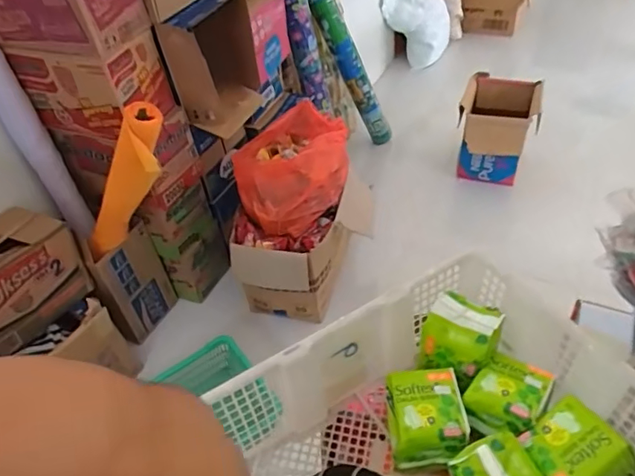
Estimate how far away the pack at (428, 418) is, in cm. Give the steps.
Endpoints: (427, 369), (427, 466)
Actual size ≈ 13.1 cm
Size in pixels = 466 - 369 = 97 px
Focal length ≈ 510 px
Distance from the camera = focal length × actual size / size in pixels = 510 × 13.1 / 97 = 68.9 cm
